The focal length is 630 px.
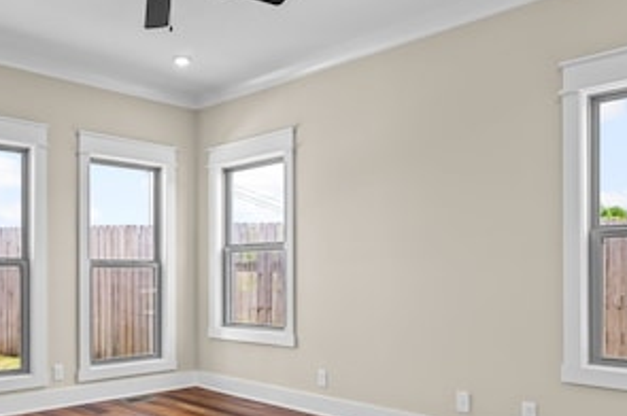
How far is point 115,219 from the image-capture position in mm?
5569

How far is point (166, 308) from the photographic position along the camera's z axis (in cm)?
577

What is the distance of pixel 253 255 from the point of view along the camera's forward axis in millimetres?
5682

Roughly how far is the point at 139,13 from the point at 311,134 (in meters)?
1.63

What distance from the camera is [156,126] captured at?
19.2ft

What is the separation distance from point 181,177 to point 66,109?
50.7 inches

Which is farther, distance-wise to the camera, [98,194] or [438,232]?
[98,194]

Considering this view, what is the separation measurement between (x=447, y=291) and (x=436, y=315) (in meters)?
0.17

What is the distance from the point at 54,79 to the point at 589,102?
3900mm

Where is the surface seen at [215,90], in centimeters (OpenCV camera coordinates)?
(-94, -109, 600)

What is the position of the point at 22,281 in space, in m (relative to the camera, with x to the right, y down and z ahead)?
(-2.32, 0.58, 4.76)

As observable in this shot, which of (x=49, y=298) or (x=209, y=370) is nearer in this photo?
(x=49, y=298)

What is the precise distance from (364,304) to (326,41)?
1.99 m

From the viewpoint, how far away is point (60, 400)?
482 centimetres

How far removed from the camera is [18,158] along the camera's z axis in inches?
193

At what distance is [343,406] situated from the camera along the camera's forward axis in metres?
4.71

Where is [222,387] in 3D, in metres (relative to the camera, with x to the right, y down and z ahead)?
(-0.86, 1.67, 5.66)

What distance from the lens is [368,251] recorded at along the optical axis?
184 inches

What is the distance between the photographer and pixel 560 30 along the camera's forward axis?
12.9ft

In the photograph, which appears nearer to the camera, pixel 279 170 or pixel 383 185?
pixel 383 185

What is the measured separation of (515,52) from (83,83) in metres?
3.37
